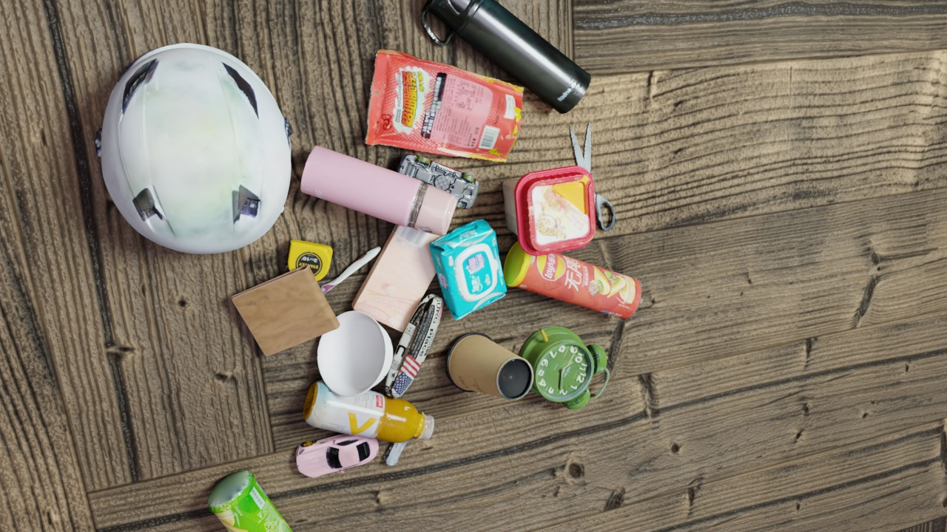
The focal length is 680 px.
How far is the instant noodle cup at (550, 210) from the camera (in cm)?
96.6
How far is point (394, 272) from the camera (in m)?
0.963
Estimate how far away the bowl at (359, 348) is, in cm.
96.0
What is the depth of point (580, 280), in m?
1.004
